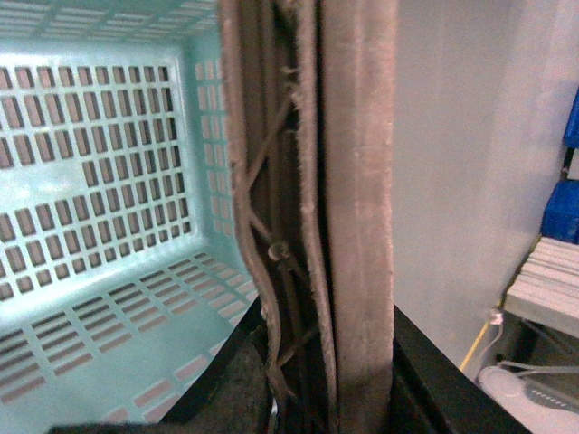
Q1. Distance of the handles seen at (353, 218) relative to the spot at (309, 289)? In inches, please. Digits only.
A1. 0.7

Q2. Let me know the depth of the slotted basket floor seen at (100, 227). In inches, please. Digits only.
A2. 12.7

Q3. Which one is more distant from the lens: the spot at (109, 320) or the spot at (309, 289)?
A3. spot at (109, 320)

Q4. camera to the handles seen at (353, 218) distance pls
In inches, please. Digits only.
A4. 2.8

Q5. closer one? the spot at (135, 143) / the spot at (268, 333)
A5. spot at (268, 333)

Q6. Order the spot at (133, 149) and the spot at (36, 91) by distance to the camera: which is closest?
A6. spot at (36, 91)

